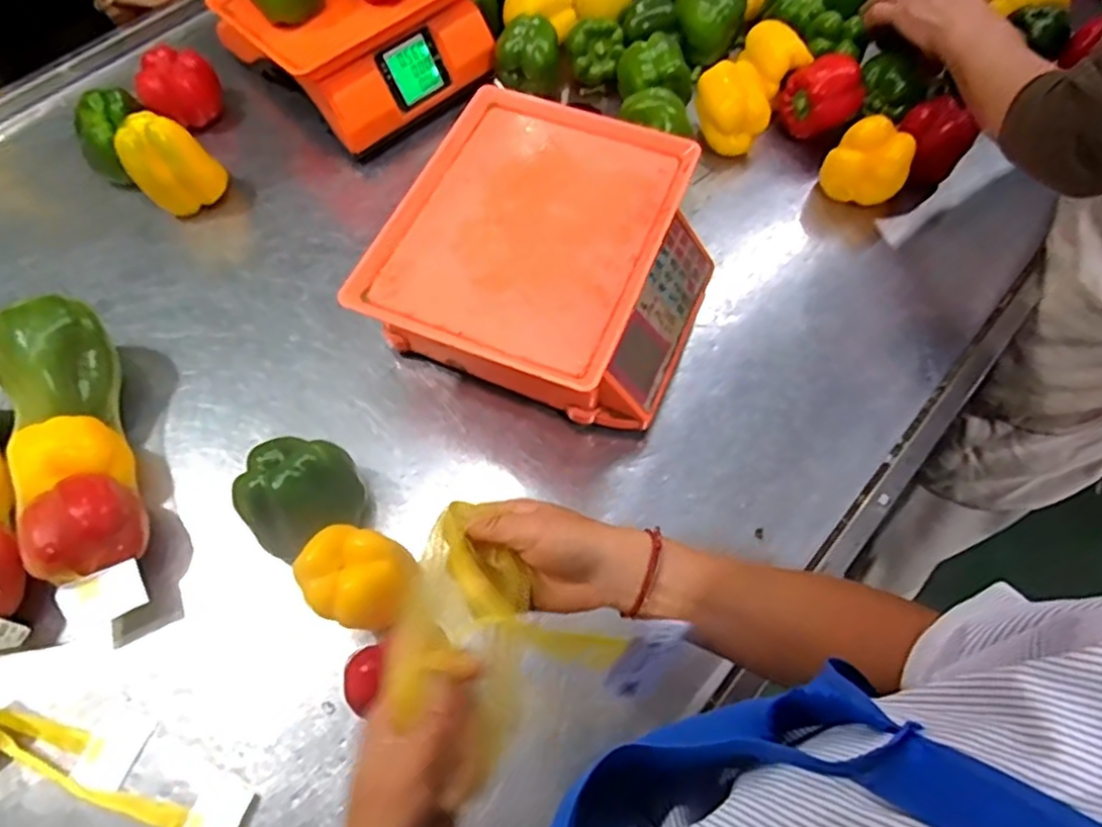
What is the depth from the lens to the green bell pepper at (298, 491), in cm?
56.3
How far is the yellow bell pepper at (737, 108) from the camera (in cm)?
80.6
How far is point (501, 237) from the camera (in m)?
0.582
